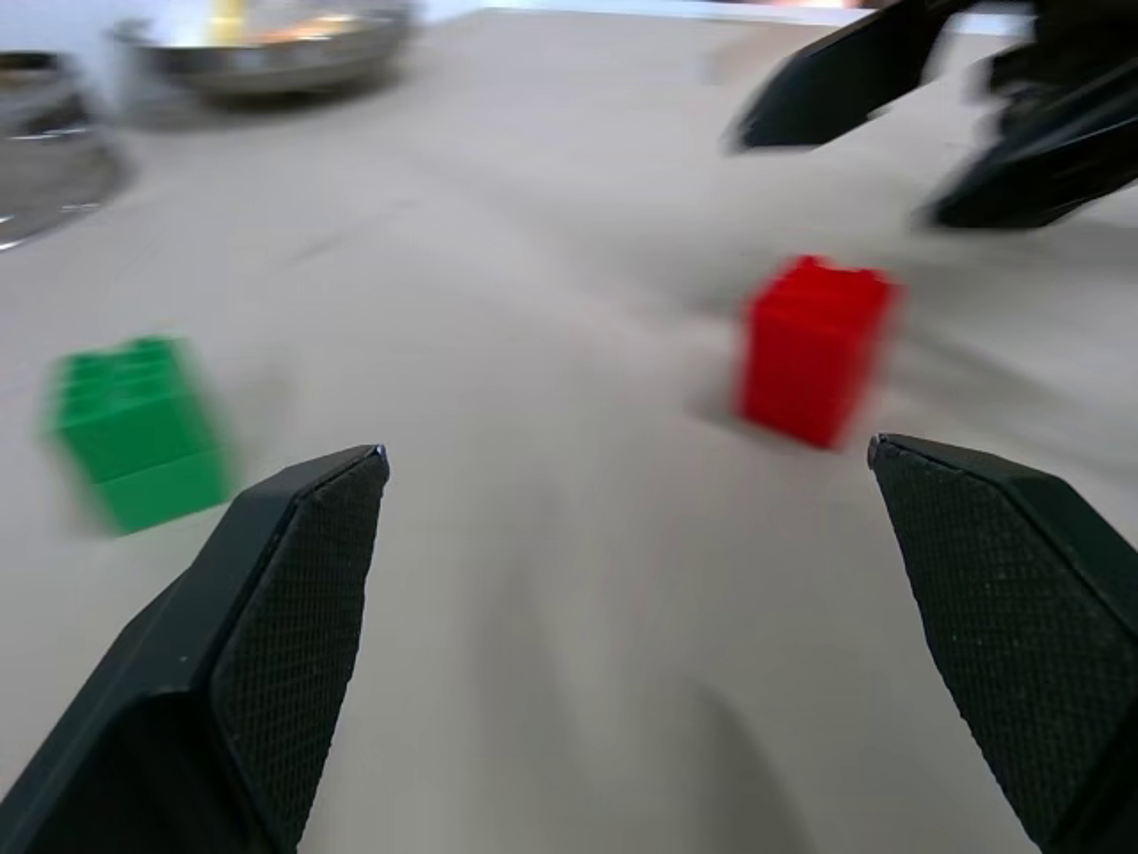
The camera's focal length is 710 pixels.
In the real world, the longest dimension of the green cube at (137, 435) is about 1.8 in.
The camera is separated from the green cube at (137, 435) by 6.5 in.
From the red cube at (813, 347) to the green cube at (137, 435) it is 6.5 in.
